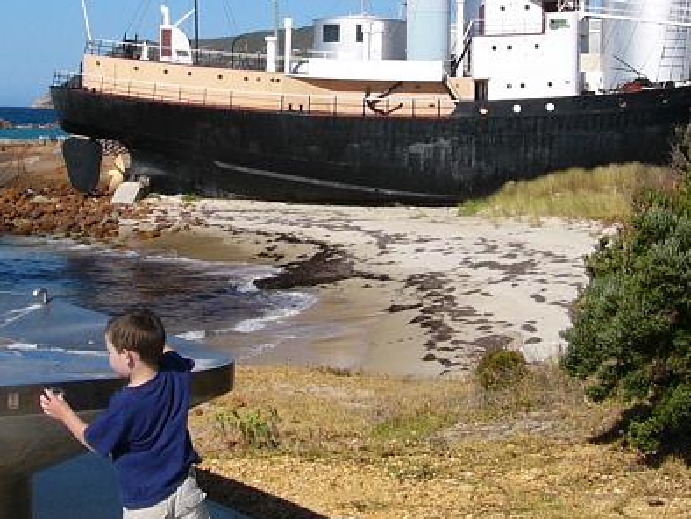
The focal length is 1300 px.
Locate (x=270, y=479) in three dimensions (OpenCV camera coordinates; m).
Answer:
(-0.39, 1.14, 6.84)

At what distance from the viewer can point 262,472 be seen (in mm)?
7002

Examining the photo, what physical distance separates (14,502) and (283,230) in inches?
949

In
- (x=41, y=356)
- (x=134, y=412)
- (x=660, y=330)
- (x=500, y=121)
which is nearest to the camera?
(x=134, y=412)

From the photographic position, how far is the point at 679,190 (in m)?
6.75

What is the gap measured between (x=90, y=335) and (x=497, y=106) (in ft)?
92.6

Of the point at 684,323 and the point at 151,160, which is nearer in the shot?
the point at 684,323

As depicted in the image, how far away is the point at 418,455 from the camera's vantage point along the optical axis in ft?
24.1

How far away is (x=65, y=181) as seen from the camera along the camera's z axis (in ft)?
144

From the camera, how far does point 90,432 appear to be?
13.1 feet

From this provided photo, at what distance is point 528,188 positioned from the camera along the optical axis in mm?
31784

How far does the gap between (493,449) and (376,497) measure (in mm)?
1159

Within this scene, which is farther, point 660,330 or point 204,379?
point 660,330

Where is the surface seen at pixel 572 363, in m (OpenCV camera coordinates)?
(1.13, 0.52, 6.69)

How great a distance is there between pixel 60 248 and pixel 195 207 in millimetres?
5920

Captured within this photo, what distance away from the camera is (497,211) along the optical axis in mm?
29844

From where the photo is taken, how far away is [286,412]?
924 centimetres

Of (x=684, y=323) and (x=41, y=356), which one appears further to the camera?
(x=684, y=323)

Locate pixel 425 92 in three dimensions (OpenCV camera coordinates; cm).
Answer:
(211, -442, 3435)

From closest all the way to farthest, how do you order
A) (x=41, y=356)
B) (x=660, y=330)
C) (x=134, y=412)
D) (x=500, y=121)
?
(x=134, y=412) → (x=41, y=356) → (x=660, y=330) → (x=500, y=121)

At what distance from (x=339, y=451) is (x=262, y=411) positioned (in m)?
1.70

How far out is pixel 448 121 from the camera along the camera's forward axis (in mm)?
32545

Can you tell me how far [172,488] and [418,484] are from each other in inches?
108
